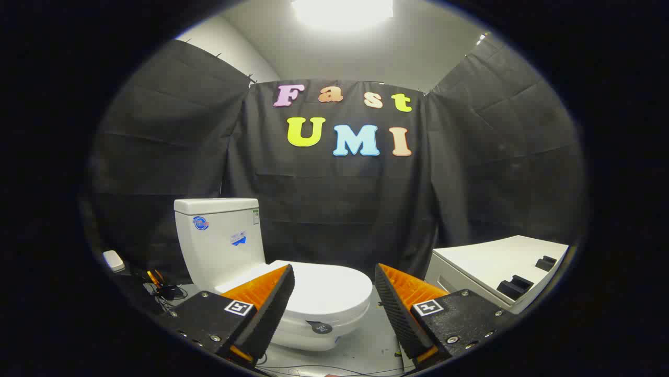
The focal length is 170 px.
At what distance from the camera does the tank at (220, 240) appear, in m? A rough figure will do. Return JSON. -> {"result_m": 0.44}
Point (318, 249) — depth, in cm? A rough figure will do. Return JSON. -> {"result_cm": 115}
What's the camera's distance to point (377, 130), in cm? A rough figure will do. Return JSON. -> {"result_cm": 119}
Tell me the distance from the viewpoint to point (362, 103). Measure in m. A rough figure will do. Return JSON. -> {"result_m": 1.20}
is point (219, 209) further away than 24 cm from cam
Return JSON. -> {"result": true}
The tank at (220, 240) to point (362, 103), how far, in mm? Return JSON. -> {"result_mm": 1393}
